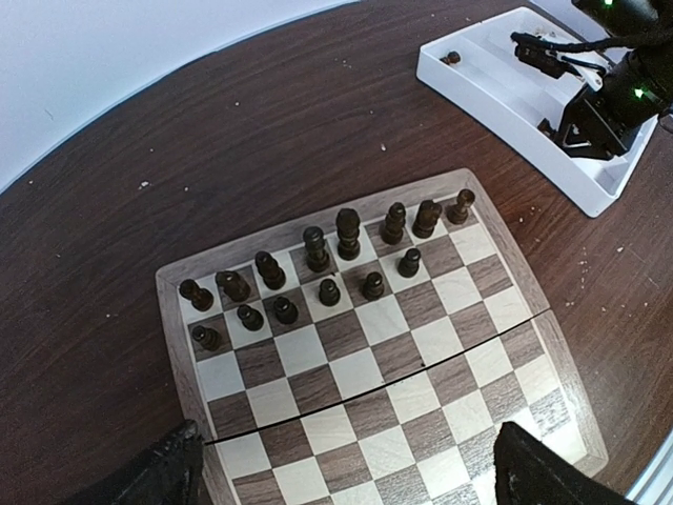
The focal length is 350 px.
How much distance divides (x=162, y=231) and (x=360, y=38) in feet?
1.17

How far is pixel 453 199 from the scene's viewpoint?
28.6 centimetres

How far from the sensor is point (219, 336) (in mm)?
239

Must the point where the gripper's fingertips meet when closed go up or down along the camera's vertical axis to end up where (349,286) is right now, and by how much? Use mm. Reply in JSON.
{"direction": "up", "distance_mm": 36}

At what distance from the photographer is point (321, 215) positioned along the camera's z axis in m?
0.28

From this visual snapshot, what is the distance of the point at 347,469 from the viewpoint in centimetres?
20.8

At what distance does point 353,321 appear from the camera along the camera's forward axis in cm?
24.7

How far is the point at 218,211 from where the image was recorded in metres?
0.31

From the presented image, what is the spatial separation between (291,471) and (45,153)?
1.690 ft

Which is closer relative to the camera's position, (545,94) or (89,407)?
(89,407)

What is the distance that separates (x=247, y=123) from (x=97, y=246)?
20.7cm

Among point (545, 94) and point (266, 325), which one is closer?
point (266, 325)

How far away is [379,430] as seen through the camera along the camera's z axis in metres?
0.22

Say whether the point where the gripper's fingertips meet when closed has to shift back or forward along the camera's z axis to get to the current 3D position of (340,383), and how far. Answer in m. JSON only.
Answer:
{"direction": "forward", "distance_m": 0.137}

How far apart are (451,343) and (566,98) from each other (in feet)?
1.25

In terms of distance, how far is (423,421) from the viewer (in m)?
0.22

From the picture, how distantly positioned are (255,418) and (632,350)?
1.110ft

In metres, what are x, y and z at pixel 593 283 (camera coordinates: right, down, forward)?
(0.236, 0.019, 0.282)

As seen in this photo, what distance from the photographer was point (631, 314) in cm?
26.9

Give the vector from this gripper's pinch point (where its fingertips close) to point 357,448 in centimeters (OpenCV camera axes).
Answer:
(0.6, 7.0, 12.0)

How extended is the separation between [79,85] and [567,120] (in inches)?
23.05

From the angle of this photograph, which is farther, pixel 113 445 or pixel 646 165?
pixel 646 165

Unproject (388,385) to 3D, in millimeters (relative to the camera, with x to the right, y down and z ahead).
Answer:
(29, 83, 230)

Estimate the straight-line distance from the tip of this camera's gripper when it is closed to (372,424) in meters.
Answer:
0.14

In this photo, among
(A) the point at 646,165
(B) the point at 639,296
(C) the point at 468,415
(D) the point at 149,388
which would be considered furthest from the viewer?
(A) the point at 646,165

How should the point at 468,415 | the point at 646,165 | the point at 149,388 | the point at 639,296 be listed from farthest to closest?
the point at 646,165 → the point at 639,296 → the point at 149,388 → the point at 468,415

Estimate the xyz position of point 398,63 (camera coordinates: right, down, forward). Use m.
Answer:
(0.065, -0.251, 0.395)
